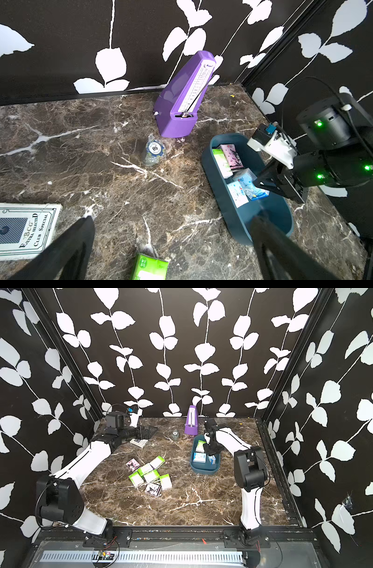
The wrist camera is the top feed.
**Question:** Tell me the distance between the camera and the card pack at (9, 233). Give it in inches.
**Answer:** ~7.8 in.

**Question:** I'd like to know the distance between the card pack at (9, 233) and the spot at (267, 230). Give it in inches.
**Answer:** ~12.3 in.

**Question:** Is the spot at (267, 230) or the spot at (220, 213) the nearer one?
**Answer:** The spot at (267, 230).

**Question:** Which is nearer in depth, the spot at (231, 222) or the spot at (115, 228)?
**Answer:** The spot at (115, 228).

**Question:** Work out how far the spot at (220, 213) is from the spot at (231, 222). Give it in inches.
**Answer:** ~1.4 in.

**Question:** Compare the depth of the spot at (259, 229) and the spot at (73, 145). Which is farther?
**Answer:** The spot at (73, 145).

**Question:** Please compute the straight-line distance between the spot at (115, 228) and the spot at (73, 145). Give it in inches.
**Answer:** ~6.8 in.

**Question:** From where this photo was taken, how far away is the spot at (243, 126), in inches?
**Answer:** ~23.7 in.

